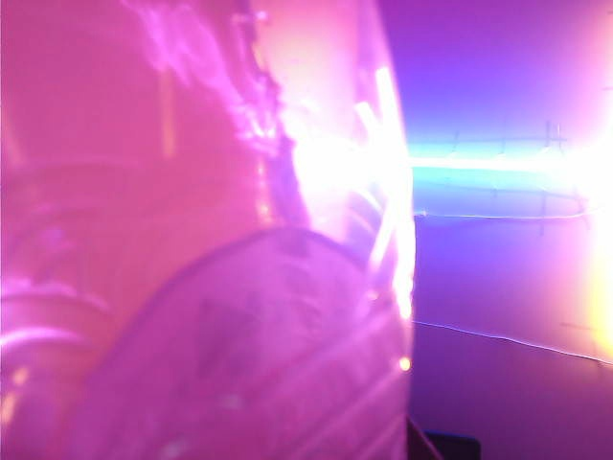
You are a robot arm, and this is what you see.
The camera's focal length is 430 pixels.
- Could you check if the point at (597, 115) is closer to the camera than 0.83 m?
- no
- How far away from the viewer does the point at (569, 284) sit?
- The depth of the point at (569, 284) is 1.50 m.
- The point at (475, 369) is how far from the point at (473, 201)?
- The direct distance between the point at (473, 201) and the point at (475, 369) works out to 0.62 m.
